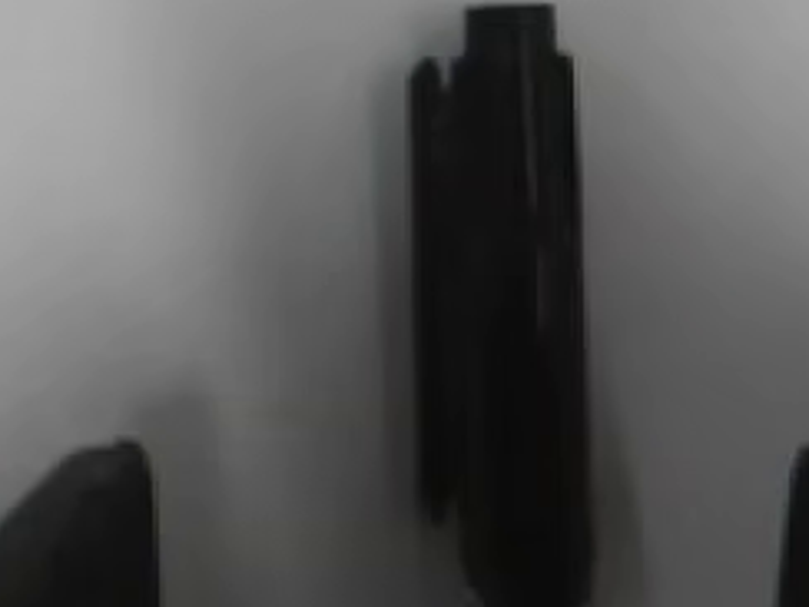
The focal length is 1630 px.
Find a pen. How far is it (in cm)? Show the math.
Position in the image: (492, 124)
Opposite edges: (426, 499), (589, 493)
Apparent size = √((589 − 426)² + (499 − 493)²) = 163 px
True size ≈ 1.4 cm
Depth = focal length × true size ÷ apparent size = 1630 × 1.4 ÷ 163 = 14.0 cm
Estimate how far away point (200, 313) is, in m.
0.14
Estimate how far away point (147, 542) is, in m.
0.11
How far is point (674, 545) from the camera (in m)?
0.14
